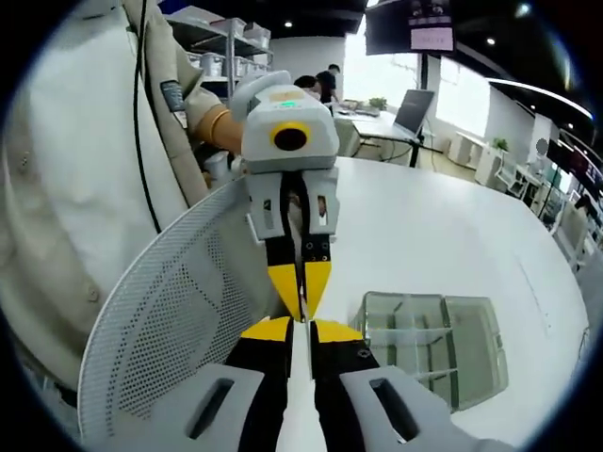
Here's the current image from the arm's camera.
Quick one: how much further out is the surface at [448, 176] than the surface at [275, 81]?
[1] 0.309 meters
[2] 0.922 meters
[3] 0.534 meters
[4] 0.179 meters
3
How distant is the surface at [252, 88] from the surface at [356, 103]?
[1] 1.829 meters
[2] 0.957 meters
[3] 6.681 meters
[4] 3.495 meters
4
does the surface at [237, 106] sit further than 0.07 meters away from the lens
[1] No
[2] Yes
2
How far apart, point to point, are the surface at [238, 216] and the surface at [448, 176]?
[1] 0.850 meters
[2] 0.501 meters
1
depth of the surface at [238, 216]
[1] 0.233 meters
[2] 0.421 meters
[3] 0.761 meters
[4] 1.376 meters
1
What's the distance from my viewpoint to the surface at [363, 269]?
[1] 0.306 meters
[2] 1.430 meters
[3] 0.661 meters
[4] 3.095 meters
1
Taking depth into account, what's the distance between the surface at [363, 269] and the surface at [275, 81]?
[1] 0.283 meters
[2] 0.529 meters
1
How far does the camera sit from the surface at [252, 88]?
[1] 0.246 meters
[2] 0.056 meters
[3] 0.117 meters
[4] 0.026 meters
3
